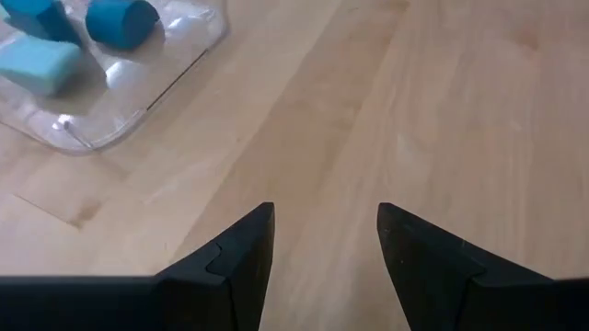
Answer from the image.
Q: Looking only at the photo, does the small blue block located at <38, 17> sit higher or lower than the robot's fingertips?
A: Higher.
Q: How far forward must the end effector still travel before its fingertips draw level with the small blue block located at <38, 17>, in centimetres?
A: 10.2 centimetres.
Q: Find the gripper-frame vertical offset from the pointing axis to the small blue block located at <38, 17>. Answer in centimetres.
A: Up: 8.0 centimetres.
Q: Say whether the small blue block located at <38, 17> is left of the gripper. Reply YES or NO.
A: YES.
